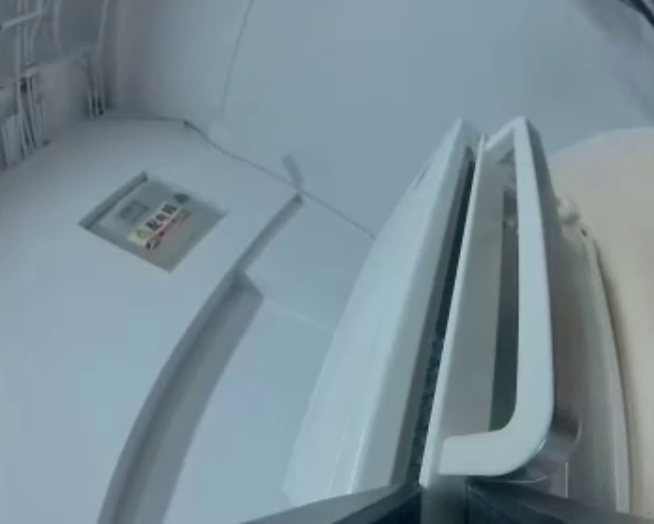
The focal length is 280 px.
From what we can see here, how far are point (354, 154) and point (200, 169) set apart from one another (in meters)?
0.852

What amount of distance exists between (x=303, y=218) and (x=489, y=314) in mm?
1628

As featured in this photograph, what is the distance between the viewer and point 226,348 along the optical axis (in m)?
1.214

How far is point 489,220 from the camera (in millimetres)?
175

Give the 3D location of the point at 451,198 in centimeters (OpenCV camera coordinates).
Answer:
(9.1, -5.3, 20.7)

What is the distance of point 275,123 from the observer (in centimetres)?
167.8

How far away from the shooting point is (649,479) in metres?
0.088

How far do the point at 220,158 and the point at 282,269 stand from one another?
85.5 centimetres

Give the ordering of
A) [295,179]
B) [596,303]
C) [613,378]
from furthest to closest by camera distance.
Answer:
[295,179]
[596,303]
[613,378]

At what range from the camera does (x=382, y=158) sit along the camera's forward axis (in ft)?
5.072

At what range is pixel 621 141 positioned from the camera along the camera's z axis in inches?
13.88

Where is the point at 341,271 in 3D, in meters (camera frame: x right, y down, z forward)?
(0.072, 0.048, 1.554)

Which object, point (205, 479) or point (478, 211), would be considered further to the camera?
point (205, 479)

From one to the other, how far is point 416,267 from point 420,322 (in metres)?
0.036

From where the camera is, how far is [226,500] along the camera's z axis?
814 mm

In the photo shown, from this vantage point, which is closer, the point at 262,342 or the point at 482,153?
the point at 482,153

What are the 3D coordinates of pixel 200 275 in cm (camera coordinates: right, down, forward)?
(-53.5, 3.9, 126.3)

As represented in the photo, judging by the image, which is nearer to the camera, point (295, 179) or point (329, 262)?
point (329, 262)

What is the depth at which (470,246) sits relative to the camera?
15.3cm

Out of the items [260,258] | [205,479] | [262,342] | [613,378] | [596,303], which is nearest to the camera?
[613,378]

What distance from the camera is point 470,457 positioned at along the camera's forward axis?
0.079 m

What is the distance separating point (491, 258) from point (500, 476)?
123 millimetres

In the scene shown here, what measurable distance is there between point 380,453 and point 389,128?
5.176ft
